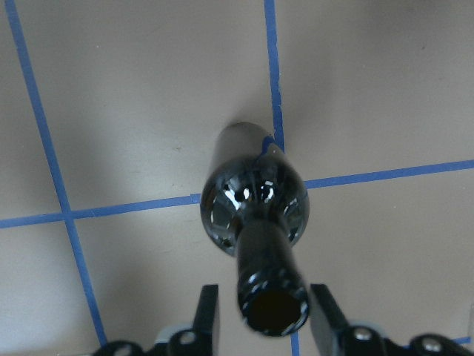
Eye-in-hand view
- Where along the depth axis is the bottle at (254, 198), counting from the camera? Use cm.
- Maybe 19.9 centimetres.
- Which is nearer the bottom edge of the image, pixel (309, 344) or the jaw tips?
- Pixel (309, 344) is nearer the bottom of the image than the jaw tips.
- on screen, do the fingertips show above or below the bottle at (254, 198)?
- The fingertips appear below the bottle at (254, 198) in the image.
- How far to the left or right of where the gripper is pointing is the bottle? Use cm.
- Estimate: 0.3 centimetres left.
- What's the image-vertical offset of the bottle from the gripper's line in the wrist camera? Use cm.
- Roughly 4.3 centimetres up.
